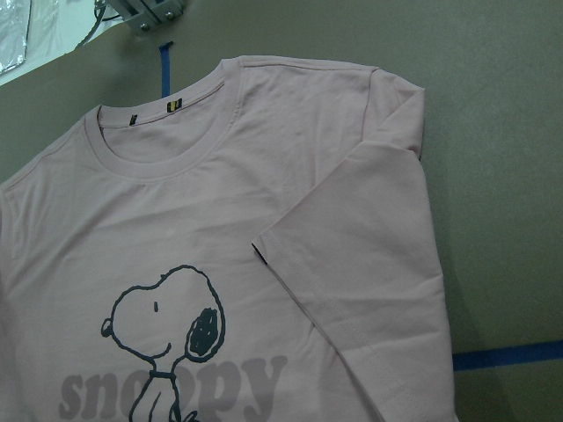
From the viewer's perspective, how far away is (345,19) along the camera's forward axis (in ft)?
1.179

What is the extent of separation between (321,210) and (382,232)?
49mm

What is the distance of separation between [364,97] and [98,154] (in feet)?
0.906

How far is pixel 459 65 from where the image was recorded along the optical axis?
1.005 feet

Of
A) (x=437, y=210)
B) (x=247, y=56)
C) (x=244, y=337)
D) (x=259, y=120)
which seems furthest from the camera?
(x=247, y=56)

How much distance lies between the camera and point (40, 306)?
0.389m

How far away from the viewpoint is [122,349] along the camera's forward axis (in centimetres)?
34.0

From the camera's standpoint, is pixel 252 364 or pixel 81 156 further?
pixel 81 156

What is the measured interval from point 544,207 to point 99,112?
16.59 inches

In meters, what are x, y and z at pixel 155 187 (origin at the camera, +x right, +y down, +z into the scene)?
(-0.119, -0.021, 0.381)

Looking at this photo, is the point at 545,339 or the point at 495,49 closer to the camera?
the point at 545,339

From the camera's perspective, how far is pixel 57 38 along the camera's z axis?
2.303 feet

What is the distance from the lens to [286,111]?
1.156 feet

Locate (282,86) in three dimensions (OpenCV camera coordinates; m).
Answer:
(0.000, -0.110, 0.362)

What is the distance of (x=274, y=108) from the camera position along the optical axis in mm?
358

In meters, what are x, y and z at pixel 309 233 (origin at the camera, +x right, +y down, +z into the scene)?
(0.020, 0.018, 0.308)

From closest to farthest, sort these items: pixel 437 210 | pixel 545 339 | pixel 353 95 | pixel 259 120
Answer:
1. pixel 545 339
2. pixel 437 210
3. pixel 353 95
4. pixel 259 120

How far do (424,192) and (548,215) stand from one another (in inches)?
2.97

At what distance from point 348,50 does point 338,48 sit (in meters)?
0.010

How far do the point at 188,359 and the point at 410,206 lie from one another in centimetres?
20.3

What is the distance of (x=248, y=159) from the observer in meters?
0.351

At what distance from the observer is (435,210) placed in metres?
0.281

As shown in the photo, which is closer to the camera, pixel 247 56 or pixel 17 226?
pixel 247 56
